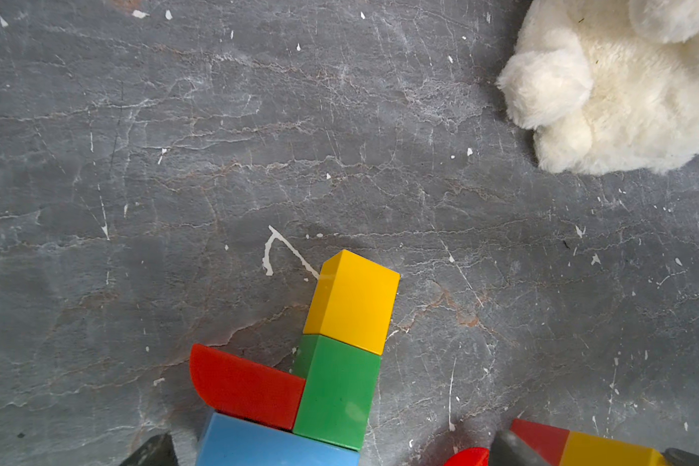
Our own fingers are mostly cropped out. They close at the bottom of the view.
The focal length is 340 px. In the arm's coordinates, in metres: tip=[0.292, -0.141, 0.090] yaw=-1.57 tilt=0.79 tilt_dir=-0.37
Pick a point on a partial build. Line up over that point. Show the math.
Partial build: pixel (320, 396)
Going straight down, the gripper lands at: (293, 427)
Gap right in the image ≈ 0.012 m
Gap up in the image ≈ 0.011 m
Image right, in the arm's axes = (cos(yaw), sin(yaw)) = (cos(-1.57), sin(-1.57)) = (0.001, -1.000)
Image up, in the arm's axes = (-sin(yaw), cos(yaw)) = (1.000, 0.001)
Move = gap right × image right + gap up × image up = 0.012 × (0.001, -1.000) + 0.011 × (1.000, 0.001) = (0.011, -0.012) m
Goal = tip + move = (0.292, -0.141) + (0.011, -0.012) = (0.303, -0.153) m
Length of the move = √(0.011² + (-0.012)²) = 0.016 m
Already lined up (within 0.02 m)? 0.016 < 0.02, so yes
